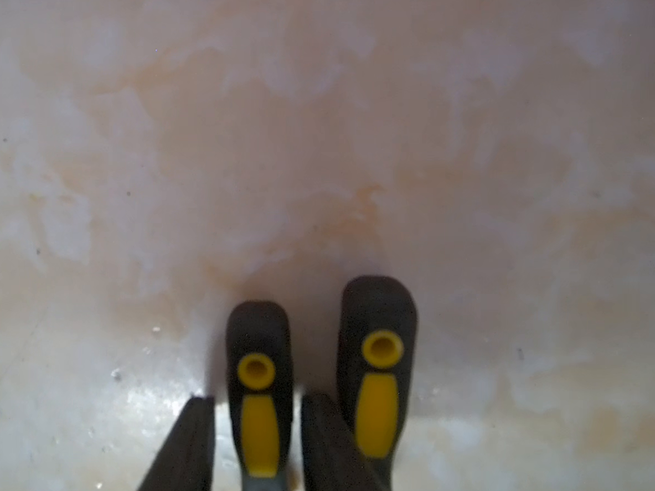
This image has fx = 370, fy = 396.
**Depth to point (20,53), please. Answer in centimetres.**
7.4 centimetres

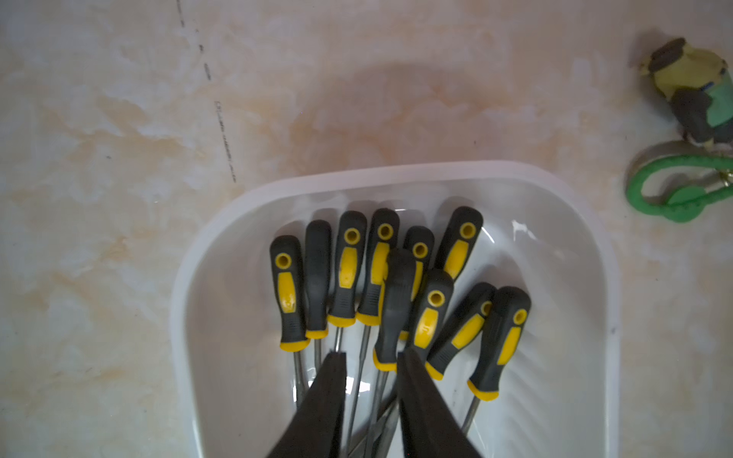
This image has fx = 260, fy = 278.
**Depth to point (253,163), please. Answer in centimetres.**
15.1 centimetres

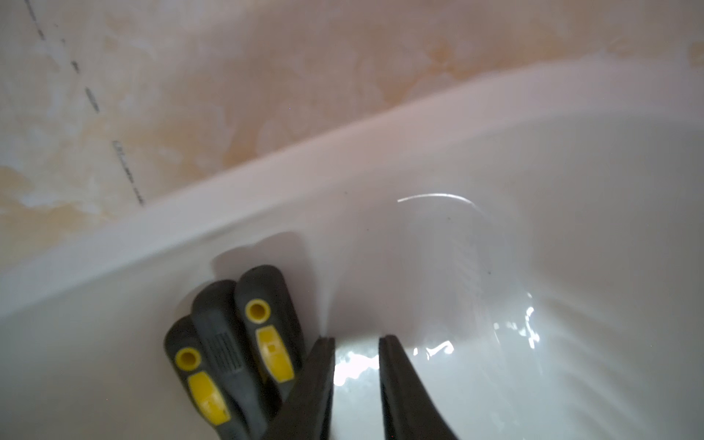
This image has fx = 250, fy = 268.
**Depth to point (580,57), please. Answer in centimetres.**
8.7 centimetres

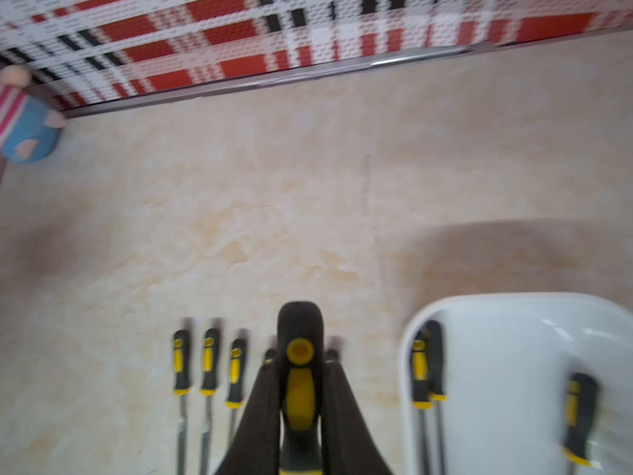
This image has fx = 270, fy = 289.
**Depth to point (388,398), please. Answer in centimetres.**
25.8 centimetres

